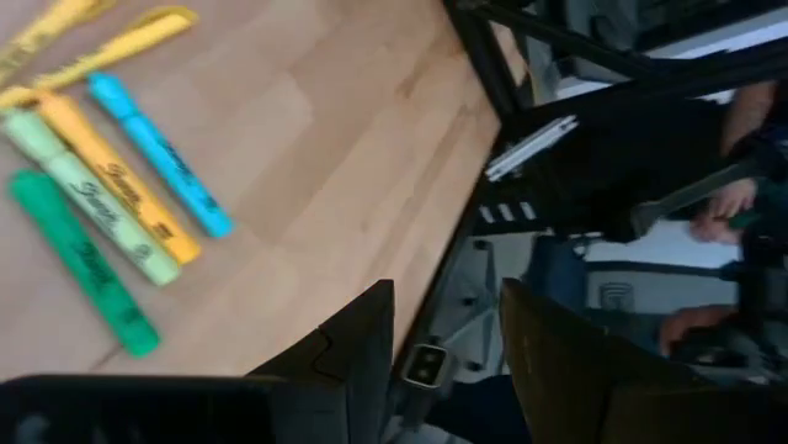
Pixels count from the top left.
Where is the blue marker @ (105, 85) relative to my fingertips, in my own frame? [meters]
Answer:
Travel 0.186m to the left, 0.054m up and 0.154m forward.
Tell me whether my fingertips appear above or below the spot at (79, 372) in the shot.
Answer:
The fingertips appear above the spot at (79, 372) in the shot.
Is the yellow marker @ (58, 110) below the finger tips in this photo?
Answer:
No.
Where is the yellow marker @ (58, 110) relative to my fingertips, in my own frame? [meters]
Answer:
Travel 0.199m to the left, 0.041m up and 0.131m forward.
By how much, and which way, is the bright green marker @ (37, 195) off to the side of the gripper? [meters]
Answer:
From here, 0.202m to the left.
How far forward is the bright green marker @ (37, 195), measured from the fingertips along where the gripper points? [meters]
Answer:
Still 0.105m.
